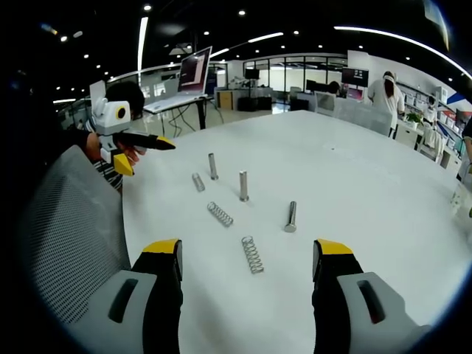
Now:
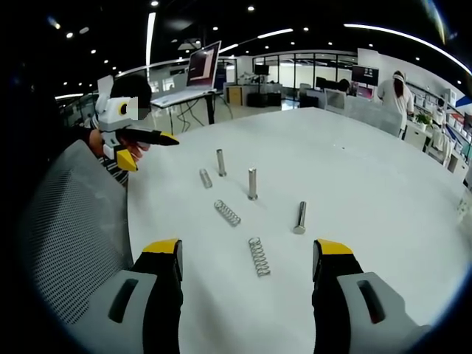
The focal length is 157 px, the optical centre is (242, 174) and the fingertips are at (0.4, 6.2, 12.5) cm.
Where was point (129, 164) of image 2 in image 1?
[125, 169]
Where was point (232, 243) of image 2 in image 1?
[226, 243]
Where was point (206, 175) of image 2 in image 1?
[198, 179]
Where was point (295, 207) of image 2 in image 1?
[285, 207]
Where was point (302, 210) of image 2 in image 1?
[292, 209]
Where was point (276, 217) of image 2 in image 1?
[267, 217]
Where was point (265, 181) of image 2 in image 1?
[256, 184]
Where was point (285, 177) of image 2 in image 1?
[275, 179]
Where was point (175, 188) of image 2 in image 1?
[169, 193]
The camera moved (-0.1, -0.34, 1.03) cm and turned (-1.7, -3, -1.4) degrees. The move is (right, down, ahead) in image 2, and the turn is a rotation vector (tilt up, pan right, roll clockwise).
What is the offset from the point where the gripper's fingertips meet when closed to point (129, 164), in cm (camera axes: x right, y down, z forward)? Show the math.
In image 1: (125, 169)
Lens distortion: too large to triangulate
Estimated depth ≈ 17.1 cm
Right of the camera ≈ -15.2 cm
Down from the camera ≈ -1.3 cm
Offset = (right, down, depth) - fingertips = (-15.2, -1.3, 17.1) - (0.4, 6.2, 12.5) = (-15.6, -7.5, 4.6) cm
Between the fingers? no
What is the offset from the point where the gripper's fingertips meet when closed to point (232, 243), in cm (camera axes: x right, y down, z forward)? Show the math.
In image 1: (226, 243)
Lens distortion: small
With the camera's turn undone = (226, 243) rotated by (1.7, 3, 1.4) degrees = (233, 237)
Disparity in y = 237 - 243 = -6 px, too small to triangulate
Estimated depth ≈ 19.6 cm
Right of the camera ≈ -1.3 cm
Down from the camera ≈ 9.2 cm
Offset = (right, down, depth) - fingertips = (-1.3, 9.2, 19.6) - (0.4, 6.2, 12.5) = (-1.7, 3.0, 7.1) cm
Between the fingers? no
